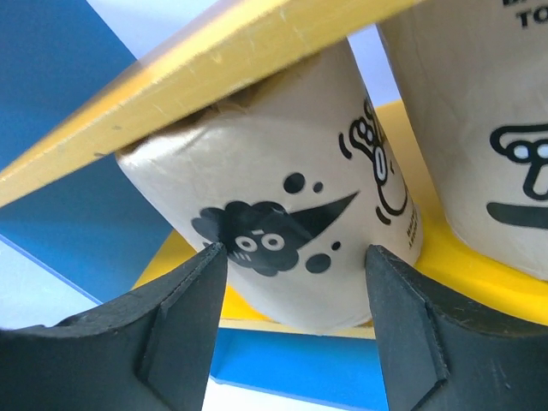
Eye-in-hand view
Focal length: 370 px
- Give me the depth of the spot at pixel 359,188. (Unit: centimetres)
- Maybe 13.7 cm.
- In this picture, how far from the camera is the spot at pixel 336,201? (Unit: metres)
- 0.133 m, roughly.
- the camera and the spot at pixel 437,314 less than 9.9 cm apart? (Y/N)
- Y
